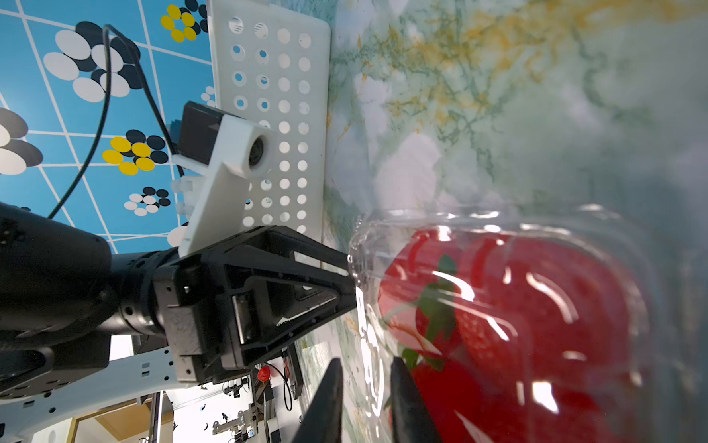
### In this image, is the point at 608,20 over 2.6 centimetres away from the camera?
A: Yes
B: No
A: Yes

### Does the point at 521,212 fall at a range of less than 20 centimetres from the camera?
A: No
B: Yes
B: Yes

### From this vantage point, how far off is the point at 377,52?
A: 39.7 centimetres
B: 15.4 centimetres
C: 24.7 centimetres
B: 15.4 centimetres

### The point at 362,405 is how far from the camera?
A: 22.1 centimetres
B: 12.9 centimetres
A: 22.1 centimetres

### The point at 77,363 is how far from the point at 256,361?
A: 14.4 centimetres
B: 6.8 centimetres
A: 14.4 centimetres

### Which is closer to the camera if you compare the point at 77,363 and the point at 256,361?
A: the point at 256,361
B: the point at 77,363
A: the point at 256,361

